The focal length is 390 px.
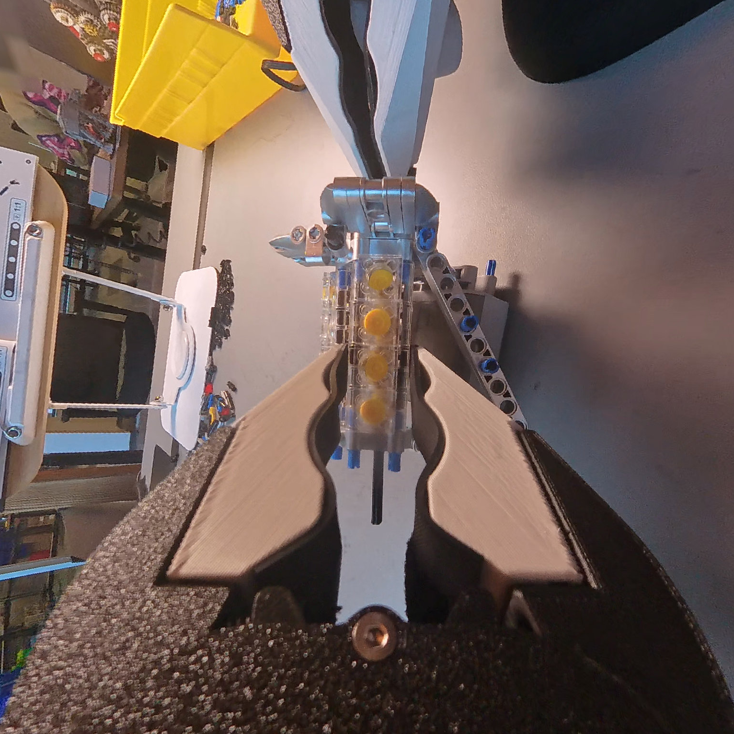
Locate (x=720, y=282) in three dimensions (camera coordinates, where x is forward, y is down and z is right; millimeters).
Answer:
(127, -28, 119)

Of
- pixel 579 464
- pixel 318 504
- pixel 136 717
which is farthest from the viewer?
pixel 579 464

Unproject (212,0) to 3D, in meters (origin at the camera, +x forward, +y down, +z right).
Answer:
(0.548, -0.477, -0.200)

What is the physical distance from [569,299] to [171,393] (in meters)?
0.542

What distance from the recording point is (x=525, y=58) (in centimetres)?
18.2

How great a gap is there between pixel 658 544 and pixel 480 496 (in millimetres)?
104

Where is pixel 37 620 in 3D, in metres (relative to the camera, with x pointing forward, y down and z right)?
(4.076, 2.712, -3.498)

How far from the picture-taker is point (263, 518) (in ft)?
0.235

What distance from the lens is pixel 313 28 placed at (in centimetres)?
15.1

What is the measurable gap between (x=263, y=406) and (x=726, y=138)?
0.176m

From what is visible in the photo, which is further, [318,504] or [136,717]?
[318,504]

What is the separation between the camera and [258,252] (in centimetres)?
40.0

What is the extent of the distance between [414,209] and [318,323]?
181mm

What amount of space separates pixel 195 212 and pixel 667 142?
0.566m

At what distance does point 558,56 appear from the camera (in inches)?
6.59

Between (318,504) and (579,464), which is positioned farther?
(579,464)

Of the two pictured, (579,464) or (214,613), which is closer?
(214,613)

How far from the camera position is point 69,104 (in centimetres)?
154.6

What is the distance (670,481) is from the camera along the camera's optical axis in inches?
5.07

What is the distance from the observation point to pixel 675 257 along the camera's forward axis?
0.138 m

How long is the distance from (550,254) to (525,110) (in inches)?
2.96

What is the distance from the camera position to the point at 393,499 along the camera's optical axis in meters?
0.226

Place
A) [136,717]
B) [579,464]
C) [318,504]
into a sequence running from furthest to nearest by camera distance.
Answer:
[579,464] > [318,504] > [136,717]
